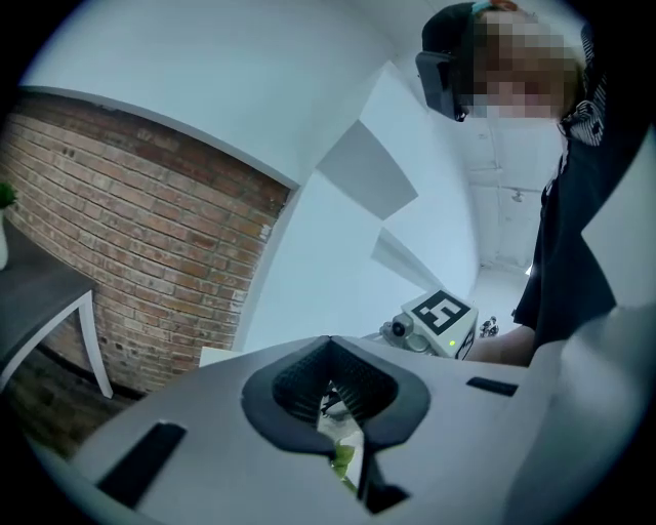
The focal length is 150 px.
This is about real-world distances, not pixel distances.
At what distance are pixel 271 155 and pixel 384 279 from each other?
3.461 feet

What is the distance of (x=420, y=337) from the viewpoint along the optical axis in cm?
14.2

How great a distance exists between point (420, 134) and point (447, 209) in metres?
1.00

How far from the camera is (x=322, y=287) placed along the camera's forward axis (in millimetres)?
617

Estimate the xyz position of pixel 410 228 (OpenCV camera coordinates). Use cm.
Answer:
(52.6, -21.4, 91.3)

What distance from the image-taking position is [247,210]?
0.58m

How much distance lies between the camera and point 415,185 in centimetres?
56.4

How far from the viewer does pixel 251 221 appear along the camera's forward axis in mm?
597

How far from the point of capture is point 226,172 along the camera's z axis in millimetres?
492

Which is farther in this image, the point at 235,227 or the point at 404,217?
the point at 404,217

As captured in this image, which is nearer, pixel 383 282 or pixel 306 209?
pixel 306 209

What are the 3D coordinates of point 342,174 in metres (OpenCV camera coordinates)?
(0.053, -0.314, 0.517)

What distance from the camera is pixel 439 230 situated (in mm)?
1191

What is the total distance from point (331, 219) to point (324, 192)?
10.5cm

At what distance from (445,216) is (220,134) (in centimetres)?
168.5

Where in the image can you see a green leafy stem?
(345, 459)

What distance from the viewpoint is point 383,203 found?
0.63 m

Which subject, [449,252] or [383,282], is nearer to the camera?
[383,282]
